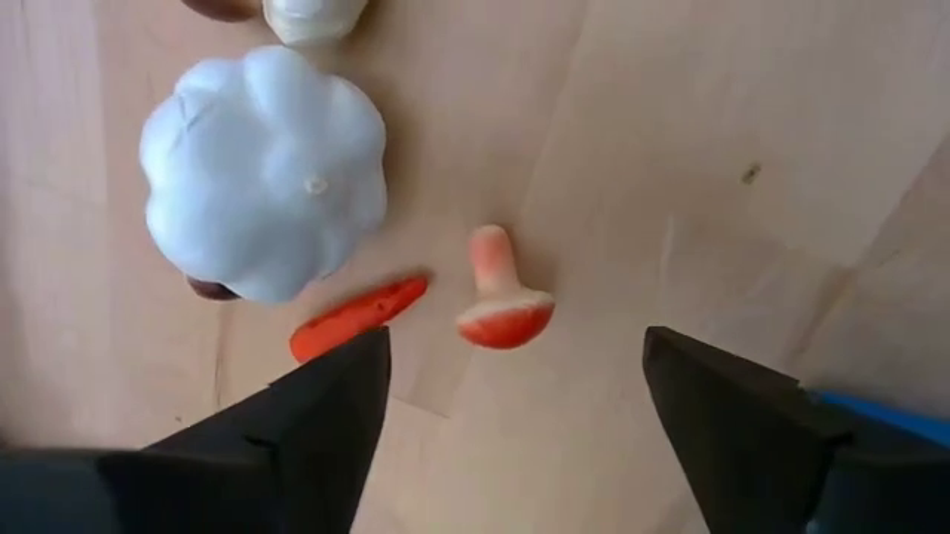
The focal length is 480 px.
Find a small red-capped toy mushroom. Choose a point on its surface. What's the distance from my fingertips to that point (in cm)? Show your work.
Where the fingertips would meet: at (523, 355), depth ≈ 11.0 cm
Small red-capped toy mushroom: at (509, 313), depth ≈ 13.2 cm
Forward = object depth - fingertip depth = 13.2 - 11.0 = 2.2 cm
Right of the fingertips ≈ -0.2 cm
Down from the fingertips ≈ -0.8 cm
Total distance = √(forward² + right² + down²) = √(2.2² + (-0.2)² + (-0.8)²) = 2.3 cm
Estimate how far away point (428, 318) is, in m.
0.16
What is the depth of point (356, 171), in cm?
11.6
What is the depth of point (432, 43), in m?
0.13
